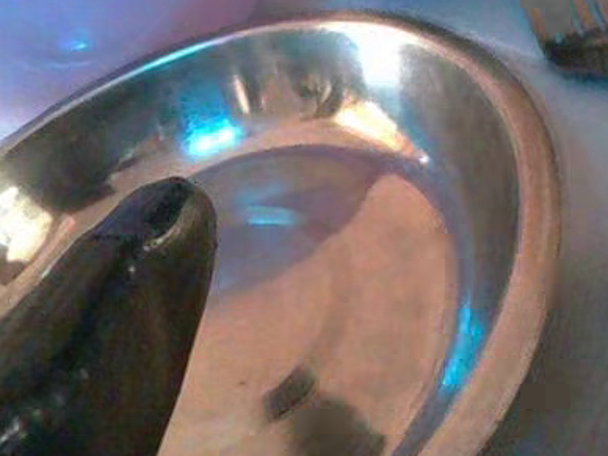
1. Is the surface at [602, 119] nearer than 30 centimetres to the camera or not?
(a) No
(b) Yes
b
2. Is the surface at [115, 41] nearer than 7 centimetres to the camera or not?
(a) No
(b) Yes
a
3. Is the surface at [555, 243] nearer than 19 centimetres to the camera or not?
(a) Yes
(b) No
a
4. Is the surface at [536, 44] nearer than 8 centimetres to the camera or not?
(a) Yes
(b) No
b
